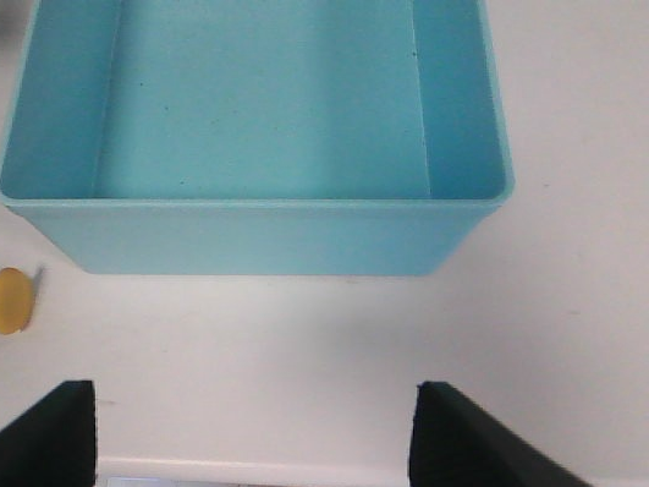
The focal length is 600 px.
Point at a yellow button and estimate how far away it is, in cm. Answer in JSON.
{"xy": [9, 302], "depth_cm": 35.7}
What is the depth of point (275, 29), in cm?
45.0
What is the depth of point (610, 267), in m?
0.37
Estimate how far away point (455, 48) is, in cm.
34.9
